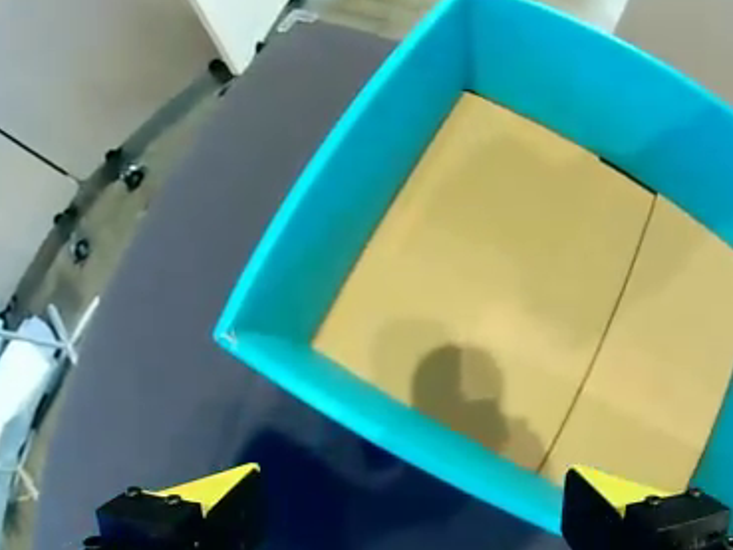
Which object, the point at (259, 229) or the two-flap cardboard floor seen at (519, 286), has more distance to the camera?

the point at (259, 229)

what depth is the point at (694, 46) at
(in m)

0.864 m

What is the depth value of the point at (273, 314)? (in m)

0.251 m

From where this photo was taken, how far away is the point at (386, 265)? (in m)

0.345 m

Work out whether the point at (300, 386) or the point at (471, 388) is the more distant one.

the point at (471, 388)

